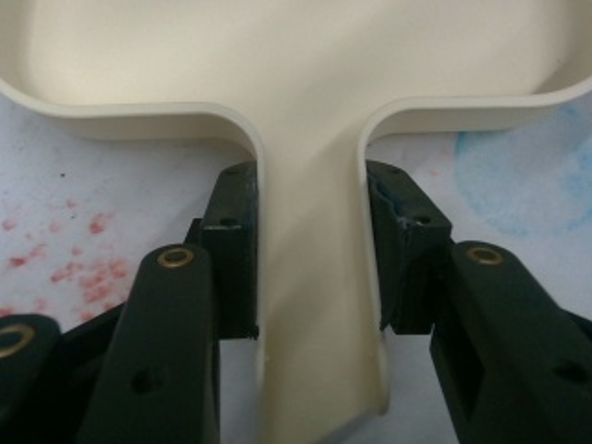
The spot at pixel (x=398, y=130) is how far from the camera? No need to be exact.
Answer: 10 centimeters
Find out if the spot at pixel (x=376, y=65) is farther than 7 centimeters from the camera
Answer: yes
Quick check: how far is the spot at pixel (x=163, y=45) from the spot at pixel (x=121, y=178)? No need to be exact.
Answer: 4 centimeters
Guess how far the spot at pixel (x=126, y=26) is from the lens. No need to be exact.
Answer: 11 centimeters
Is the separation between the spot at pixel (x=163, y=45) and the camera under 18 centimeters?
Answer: yes
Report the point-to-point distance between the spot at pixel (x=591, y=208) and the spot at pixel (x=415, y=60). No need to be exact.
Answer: 7 centimeters
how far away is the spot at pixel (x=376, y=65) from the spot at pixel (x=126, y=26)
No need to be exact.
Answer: 7 centimeters
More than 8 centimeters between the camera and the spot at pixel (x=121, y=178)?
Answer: yes
